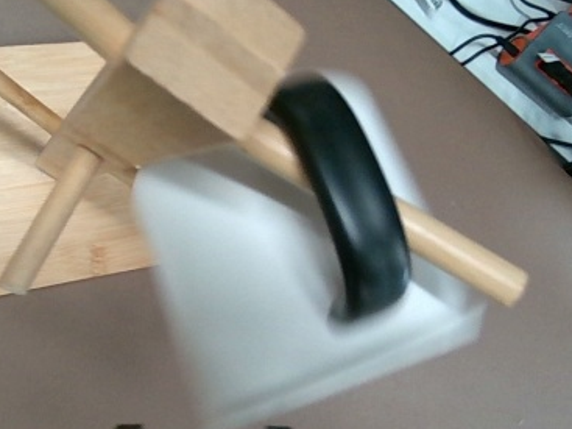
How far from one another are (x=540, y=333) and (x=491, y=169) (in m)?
0.18

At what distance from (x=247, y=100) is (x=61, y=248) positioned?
327mm

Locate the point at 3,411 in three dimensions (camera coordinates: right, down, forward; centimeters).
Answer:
(-19.7, 13.7, 39.9)

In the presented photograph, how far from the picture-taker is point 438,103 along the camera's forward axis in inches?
21.97

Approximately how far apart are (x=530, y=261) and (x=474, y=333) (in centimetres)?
9.5

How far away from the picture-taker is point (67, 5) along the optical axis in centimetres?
12.7

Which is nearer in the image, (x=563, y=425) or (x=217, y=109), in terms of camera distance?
(x=217, y=109)

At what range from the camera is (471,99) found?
0.57m

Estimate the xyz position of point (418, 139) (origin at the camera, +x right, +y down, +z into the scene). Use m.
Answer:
(0.116, -0.066, 0.550)

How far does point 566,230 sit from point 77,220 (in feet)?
1.58

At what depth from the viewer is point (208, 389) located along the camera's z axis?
185 mm

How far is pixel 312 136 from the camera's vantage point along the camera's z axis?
0.13m

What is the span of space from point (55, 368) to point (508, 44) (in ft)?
1.58

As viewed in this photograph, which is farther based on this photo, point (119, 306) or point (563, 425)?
point (563, 425)

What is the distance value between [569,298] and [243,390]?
552 mm

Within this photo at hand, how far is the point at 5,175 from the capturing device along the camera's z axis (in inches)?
15.36

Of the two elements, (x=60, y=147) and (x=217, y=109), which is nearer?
(x=217, y=109)

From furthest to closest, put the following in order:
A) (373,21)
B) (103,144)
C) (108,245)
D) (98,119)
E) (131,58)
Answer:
1. (373,21)
2. (108,245)
3. (103,144)
4. (98,119)
5. (131,58)

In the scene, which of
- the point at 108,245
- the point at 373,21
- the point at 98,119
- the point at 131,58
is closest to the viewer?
the point at 131,58

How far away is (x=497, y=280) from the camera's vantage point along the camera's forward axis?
145 millimetres

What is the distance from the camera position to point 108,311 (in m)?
0.43

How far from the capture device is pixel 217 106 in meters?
0.12

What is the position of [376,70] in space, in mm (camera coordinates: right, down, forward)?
(76, -121, 529)
